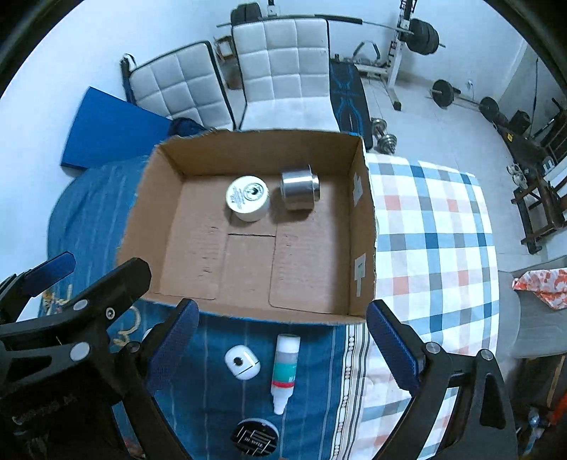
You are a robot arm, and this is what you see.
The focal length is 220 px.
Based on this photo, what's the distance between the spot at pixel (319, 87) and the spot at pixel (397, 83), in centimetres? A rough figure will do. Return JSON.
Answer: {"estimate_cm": 140}
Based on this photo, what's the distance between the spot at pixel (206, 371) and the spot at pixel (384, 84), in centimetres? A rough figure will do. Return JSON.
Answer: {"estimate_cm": 225}
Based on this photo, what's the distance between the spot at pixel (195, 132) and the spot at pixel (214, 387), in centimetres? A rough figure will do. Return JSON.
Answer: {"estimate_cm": 88}
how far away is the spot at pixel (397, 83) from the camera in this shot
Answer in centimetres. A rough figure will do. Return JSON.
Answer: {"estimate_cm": 147}
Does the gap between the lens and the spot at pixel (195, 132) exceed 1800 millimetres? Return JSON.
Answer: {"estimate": false}
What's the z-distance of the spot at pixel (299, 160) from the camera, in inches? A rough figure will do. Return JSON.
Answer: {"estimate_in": 13}
